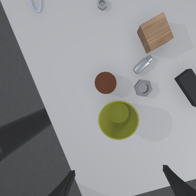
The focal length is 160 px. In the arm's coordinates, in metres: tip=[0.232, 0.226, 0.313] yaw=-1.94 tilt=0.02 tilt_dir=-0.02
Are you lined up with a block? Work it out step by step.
Block: pixel (192, 88)
Going straight down, the gripper lands at: (117, 111)
Gap right in the image ≈ 0.181 m
Gap up in the image ≈ 0.055 m
Image right, in the arm's axes = (cos(yaw), sin(yaw)) = (cos(-1.94), sin(-1.94)) = (-0.361, -0.933)
Image up, in the arm's axes = (-sin(yaw), cos(yaw)) = (0.933, -0.361)
Move = gap right * image right + gap up * image up = 0.181 * (-0.361, -0.933) + 0.055 * (0.933, -0.361) = (-0.014, -0.189) m
Goal = tip + move = (0.232, 0.226) + (-0.014, -0.189) = (0.218, 0.037) m
Distance to move = sqrt((-0.014)^2 + (-0.189)^2) = 0.190 m
Lined up (within 0.02 m)? 0.190 >= 0.02, so no
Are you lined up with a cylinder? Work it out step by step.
Cylinder: pixel (105, 82)
Going straight down, the gripper lands at: (117, 111)
Gap right in the image ≈ -0.023 m
Gap up in the image ≈ 0.075 m
Image right, in the arm's axes = (cos(yaw), sin(yaw)) = (cos(-1.94), sin(-1.94)) = (-0.361, -0.933)
Image up, in the arm's axes = (-sin(yaw), cos(yaw)) = (0.933, -0.361)
Move = gap right * image right + gap up * image up = -0.023 * (-0.361, -0.933) + 0.075 * (0.933, -0.361) = (0.078, -0.006) m
Goal = tip + move = (0.232, 0.226) + (0.078, -0.006) = (0.310, 0.220) m
Distance to move = sqrt(0.078^2 + (-0.006)^2) = 0.078 m
Lined up (within 0.02 m)? 0.078 >= 0.02, so no
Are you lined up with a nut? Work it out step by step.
Nut: pixel (147, 90)
Going straight down, the gripper lands at: (117, 111)
Gap right in the image ≈ 0.077 m
Gap up in the image ≈ 0.052 m
Image right, in the arm's axes = (cos(yaw), sin(yaw)) = (cos(-1.94), sin(-1.94)) = (-0.361, -0.933)
Image up, in the arm's axes = (-sin(yaw), cos(yaw)) = (0.933, -0.361)
Move = gap right * image right + gap up * image up = 0.077 * (-0.361, -0.933) + 0.052 * (0.933, -0.361) = (0.021, -0.091) m
Goal = tip + move = (0.232, 0.226) + (0.021, -0.091) = (0.253, 0.135) m
Distance to move = sqrt(0.021^2 + (-0.091)^2) = 0.093 m
Lined up (within 0.02 m)? 0.093 >= 0.02, so no
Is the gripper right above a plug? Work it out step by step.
Plug: pixel (142, 64)
Going straight down, the gripper lands at: (117, 111)
Gap right in the image ≈ 0.065 m
Gap up in the image ≈ 0.112 m
Image right, in the arm's axes = (cos(yaw), sin(yaw)) = (cos(-1.94), sin(-1.94)) = (-0.361, -0.933)
Image up, in the arm's axes = (-sin(yaw), cos(yaw)) = (0.933, -0.361)
Move = gap right * image right + gap up * image up = 0.065 * (-0.361, -0.933) + 0.112 * (0.933, -0.361) = (0.081, -0.101) m
Goal = tip + move = (0.232, 0.226) + (0.081, -0.101) = (0.313, 0.125) m
Distance to move = sqrt(0.081^2 + (-0.101)^2) = 0.129 m
Lined up (within 0.02 m)? 0.129 >= 0.02, so no
